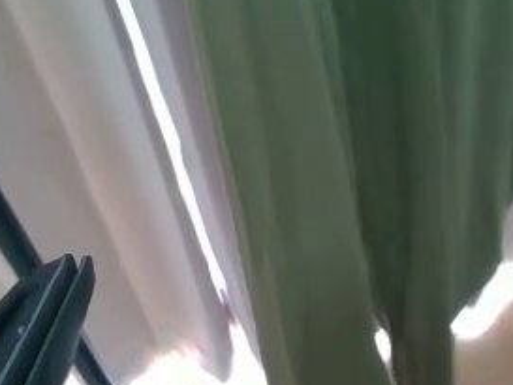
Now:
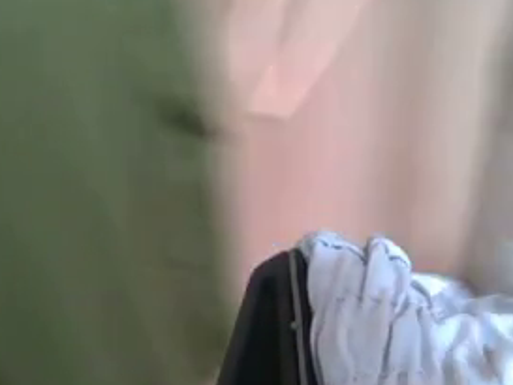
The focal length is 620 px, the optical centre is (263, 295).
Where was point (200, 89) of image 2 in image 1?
out of view
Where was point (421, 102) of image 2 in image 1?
out of view
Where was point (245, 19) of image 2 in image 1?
out of view
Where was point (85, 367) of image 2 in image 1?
[472, 80]
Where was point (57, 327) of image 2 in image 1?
out of view
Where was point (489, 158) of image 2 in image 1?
out of view
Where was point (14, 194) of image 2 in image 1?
out of view
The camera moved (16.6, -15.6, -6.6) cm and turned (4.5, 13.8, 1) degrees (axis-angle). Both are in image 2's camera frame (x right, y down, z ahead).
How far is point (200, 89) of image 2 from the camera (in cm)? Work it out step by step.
Same point in image 1: out of view, so can't triangulate
Depth by eye ≈ 50.8 cm
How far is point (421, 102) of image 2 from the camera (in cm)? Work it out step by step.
Same point in image 1: out of view, so can't triangulate
Depth by eye ≈ 80.9 cm
